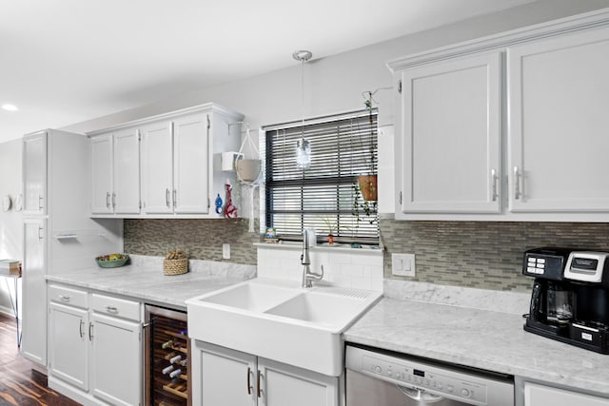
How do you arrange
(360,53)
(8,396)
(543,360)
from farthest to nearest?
(8,396)
(360,53)
(543,360)

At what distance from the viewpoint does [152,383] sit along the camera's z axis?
2.20 meters

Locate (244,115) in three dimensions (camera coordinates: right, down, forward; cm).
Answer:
(-47, -68, 264)

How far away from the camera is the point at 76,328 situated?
8.42 feet

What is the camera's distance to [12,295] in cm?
472

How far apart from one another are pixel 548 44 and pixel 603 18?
0.18 meters

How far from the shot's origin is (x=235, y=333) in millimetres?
1689

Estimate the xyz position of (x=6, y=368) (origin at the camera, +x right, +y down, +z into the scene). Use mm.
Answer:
(-2797, 1552, 3164)

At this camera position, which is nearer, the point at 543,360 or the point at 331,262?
the point at 543,360

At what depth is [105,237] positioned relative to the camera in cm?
327

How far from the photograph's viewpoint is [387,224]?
2.06m

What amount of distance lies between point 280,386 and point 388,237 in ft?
3.34

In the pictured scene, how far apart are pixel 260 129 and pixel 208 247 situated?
1066mm

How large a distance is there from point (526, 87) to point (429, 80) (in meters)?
0.41

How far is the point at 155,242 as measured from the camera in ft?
10.4

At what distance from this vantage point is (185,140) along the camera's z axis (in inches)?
99.0

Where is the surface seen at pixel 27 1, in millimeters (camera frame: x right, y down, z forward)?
(-1367, -994, 1663)

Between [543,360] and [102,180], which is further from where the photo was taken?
[102,180]

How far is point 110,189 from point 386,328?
2.63 meters

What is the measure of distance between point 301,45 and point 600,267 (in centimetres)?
190

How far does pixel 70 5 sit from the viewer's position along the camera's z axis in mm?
1704

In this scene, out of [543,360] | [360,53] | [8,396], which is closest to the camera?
[543,360]

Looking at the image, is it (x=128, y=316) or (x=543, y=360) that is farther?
(x=128, y=316)
